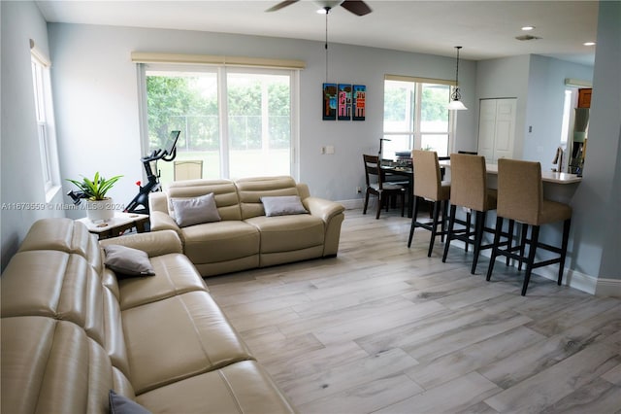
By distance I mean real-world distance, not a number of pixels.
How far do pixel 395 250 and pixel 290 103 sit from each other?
9.23 feet

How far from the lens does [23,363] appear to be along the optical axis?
1.17m

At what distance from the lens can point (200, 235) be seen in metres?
3.83

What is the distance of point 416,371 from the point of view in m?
2.45

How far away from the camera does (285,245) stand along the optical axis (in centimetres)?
420

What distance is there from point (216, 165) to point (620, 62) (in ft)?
15.1

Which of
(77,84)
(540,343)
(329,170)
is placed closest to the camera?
(540,343)

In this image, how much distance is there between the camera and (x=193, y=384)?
163 cm

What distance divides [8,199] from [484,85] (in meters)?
7.79

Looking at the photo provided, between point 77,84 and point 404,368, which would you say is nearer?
point 404,368

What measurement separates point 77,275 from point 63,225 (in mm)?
812

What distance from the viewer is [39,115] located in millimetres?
4434

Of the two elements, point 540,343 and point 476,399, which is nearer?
point 476,399

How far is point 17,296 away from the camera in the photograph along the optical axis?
159cm

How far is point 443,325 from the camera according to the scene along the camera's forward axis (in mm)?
3021

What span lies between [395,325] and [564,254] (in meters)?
1.82

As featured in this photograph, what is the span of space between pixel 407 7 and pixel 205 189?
9.22 feet

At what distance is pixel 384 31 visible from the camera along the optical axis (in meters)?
5.51

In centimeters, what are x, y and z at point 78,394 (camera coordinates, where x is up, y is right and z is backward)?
(-54, -67, -121)

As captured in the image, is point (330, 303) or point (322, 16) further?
point (322, 16)

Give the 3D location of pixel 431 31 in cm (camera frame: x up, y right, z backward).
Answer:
(229, 158, -549)

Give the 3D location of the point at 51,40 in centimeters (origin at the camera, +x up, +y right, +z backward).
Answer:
(191, -297, -482)

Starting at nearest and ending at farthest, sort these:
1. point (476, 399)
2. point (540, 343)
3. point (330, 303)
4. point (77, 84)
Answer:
point (476, 399), point (540, 343), point (330, 303), point (77, 84)
